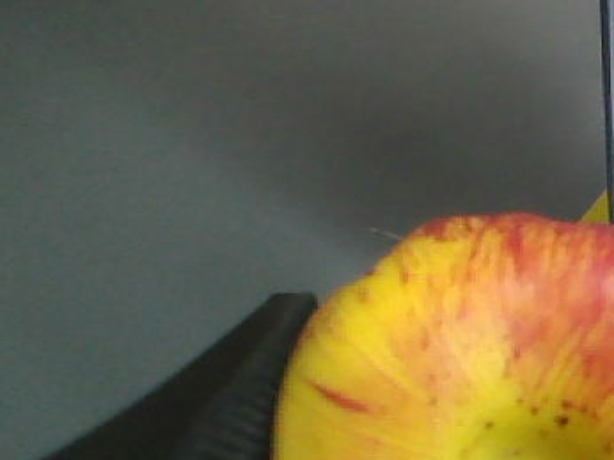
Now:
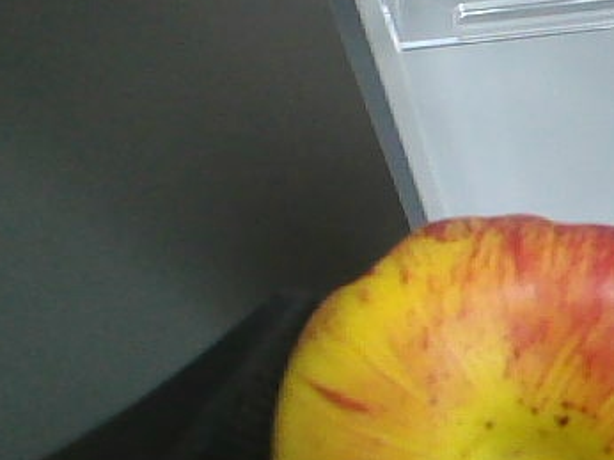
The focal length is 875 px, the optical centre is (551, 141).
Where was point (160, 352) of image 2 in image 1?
[265, 251]
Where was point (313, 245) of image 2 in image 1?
[400, 160]
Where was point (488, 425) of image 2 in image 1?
moved
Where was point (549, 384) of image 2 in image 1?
moved
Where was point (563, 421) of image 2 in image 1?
moved
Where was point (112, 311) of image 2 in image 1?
[216, 217]
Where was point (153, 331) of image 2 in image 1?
[256, 233]
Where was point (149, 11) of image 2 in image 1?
out of view
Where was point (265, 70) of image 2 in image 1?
[342, 7]
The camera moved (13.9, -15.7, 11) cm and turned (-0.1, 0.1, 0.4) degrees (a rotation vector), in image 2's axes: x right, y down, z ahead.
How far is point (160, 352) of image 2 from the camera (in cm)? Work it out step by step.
Match in image 1: (265, 251)
Lens distortion: small
With the camera's turn undone = (265, 251) rotated by (0.1, -0.1, -0.4) degrees = (264, 252)
Disparity in x = 264 - 160 = 104 px
Pixels from centre = 264 - 551 = -287 px
Depth = (focal length · move right - pixels from centre · move ahead) / disparity = (875 · 13.9 - (-287) · 11) / 104 = (12162.5 - (-3157)) / 104 = 15319.5 / 104 = 147.3 cm
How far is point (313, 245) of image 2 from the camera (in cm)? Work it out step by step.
Match in image 1: (400, 160)
Lens distortion: small
With the camera's turn undone = (400, 160) rotated by (0.1, -0.1, -0.4) degrees = (399, 160)
Disparity in x = 399 - 313 = 86 px
Pixels from centre = 399 - 551 = -152 px
Depth = (focal length · move right - pixels from centre · move ahead) / disparity = (875 · 13.9 - (-152) · 11) / 86 = (12162.5 - (-1672)) / 86 = 13834.5 / 86 = 160.9 cm
